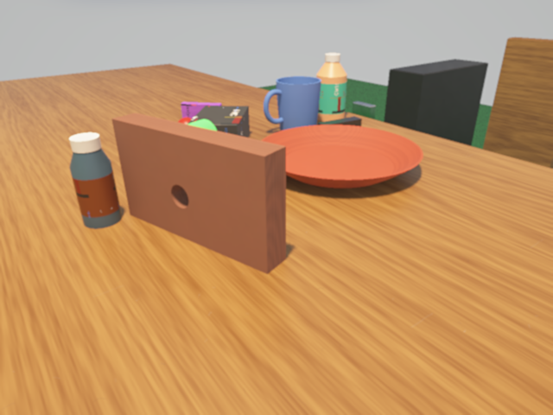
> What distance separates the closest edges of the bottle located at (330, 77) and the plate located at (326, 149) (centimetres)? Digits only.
13.1
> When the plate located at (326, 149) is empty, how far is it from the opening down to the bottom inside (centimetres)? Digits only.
2.6
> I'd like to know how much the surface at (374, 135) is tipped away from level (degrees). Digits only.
39
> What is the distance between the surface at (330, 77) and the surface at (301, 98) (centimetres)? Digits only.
10.9
